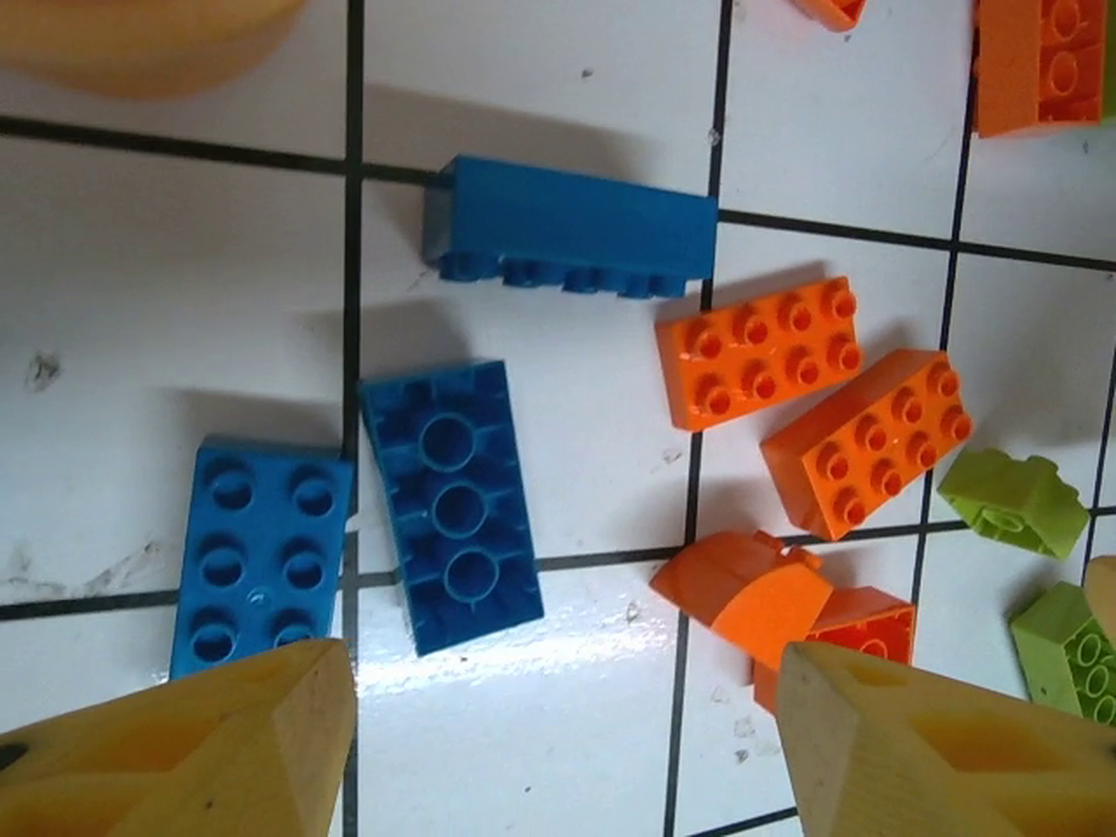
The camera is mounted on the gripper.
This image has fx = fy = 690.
Q1. If an object at the centre and the tile near column 843, row 122 were listed from right to left, would the tile near column 843, row 122 be listed before or after the centre object?
A1. Before.

Q2. Is it false that the orange brick near column 741, row 358 sits left of the photo's centre?
A2. Yes.

Q3. To slide the orange brick near column 741, row 358 to the nearest side edge of the photo, which way should it move, right or left?
A3. Right.

